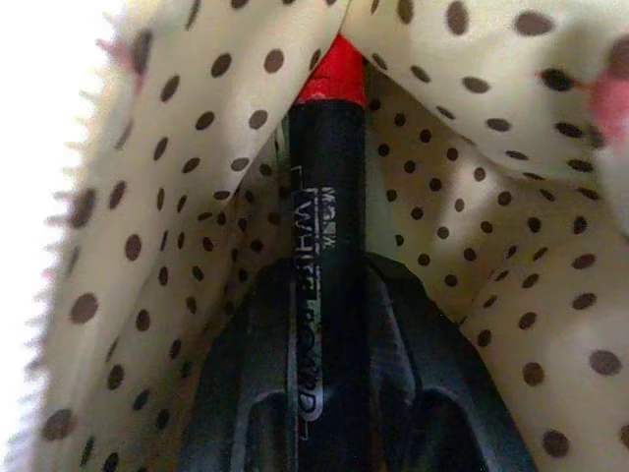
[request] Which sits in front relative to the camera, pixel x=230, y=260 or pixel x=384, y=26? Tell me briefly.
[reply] Between pixel x=230, y=260 and pixel x=384, y=26, the one closer to the camera is pixel x=384, y=26.
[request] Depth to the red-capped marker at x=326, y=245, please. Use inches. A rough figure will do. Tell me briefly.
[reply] From the lens, the red-capped marker at x=326, y=245 is about 3in away.
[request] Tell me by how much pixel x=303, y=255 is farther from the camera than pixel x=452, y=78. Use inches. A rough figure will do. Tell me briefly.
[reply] Pixel x=303, y=255 is more remote from the camera than pixel x=452, y=78 by 1in.
